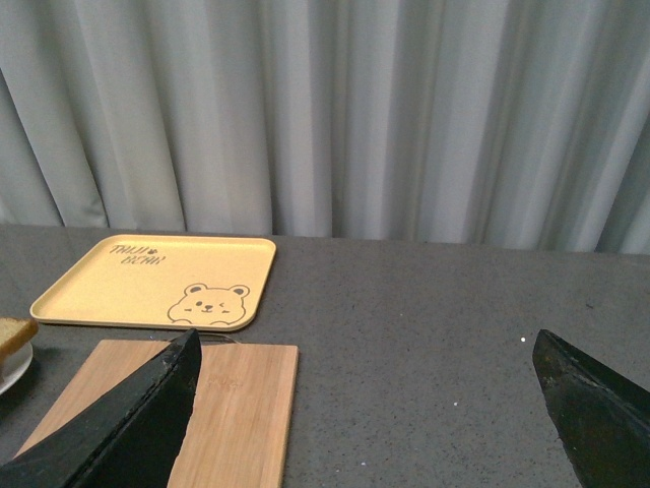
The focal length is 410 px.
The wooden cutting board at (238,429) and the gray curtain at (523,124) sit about 0.602 m from each other.
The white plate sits 0.440 m from the camera.
